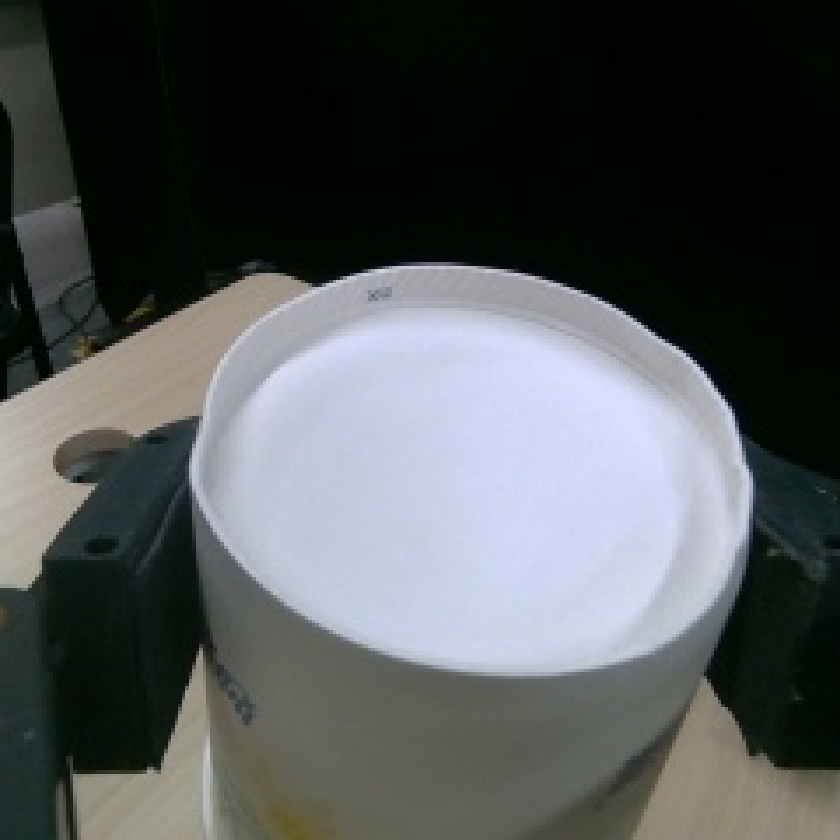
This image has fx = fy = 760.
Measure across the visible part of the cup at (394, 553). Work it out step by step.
Actual span ≈ 5.2 cm
Endpoints: (197, 553), (743, 553)
Apparent span = 743 − 197 = 546 px
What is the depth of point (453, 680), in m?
0.061
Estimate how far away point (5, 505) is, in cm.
40.4
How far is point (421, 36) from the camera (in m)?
0.998
